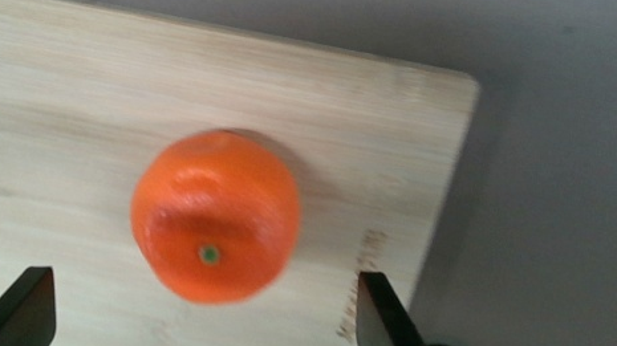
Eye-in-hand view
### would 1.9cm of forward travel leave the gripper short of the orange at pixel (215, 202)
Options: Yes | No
Yes

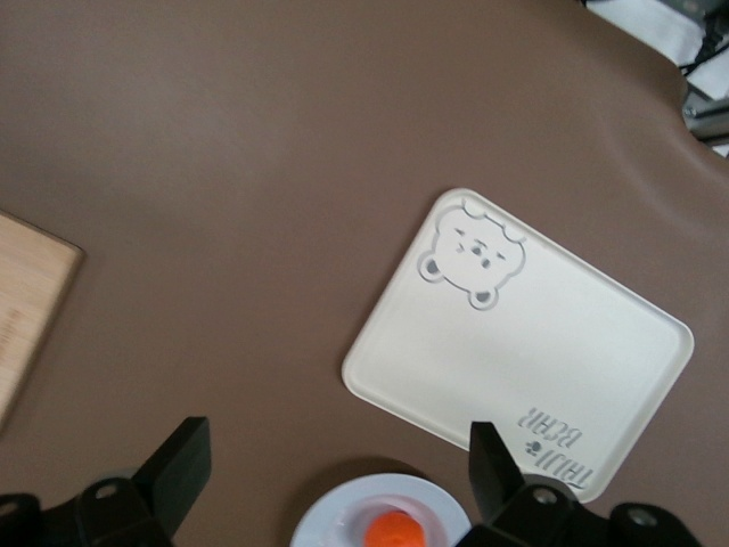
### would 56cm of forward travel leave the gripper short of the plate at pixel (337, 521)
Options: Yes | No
No

